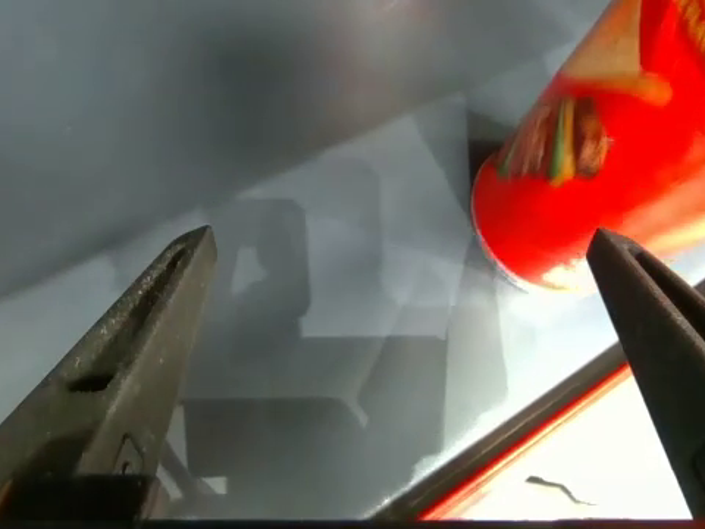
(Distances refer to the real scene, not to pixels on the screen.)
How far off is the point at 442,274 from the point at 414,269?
11 millimetres

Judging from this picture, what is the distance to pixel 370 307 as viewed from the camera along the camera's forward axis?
0.175 metres

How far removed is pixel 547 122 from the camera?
0.436 ft

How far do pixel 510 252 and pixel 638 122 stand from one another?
2.79 inches

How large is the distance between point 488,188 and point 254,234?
8.7 centimetres

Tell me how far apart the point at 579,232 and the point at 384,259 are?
0.069m

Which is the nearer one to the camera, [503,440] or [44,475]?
[44,475]

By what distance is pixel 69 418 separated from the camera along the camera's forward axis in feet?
0.234

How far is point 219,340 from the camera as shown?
164 mm

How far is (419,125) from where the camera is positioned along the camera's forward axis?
19.4cm

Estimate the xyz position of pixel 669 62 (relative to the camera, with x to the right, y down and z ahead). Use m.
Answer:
(0.063, -0.040, 0.093)

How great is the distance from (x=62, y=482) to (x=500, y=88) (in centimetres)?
20.5

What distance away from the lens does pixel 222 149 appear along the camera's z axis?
0.606ft

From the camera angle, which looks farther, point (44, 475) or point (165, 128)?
point (165, 128)

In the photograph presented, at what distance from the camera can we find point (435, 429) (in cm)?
16.5

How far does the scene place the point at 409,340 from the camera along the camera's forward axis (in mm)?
174

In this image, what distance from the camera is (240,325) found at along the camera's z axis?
6.55 inches

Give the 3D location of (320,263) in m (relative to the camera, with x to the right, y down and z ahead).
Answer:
(-0.012, 0.000, 0.176)

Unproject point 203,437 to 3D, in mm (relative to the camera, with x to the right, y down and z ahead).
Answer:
(-48, 56, 154)

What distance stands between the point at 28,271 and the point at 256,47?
12.0cm

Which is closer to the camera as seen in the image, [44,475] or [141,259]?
[44,475]
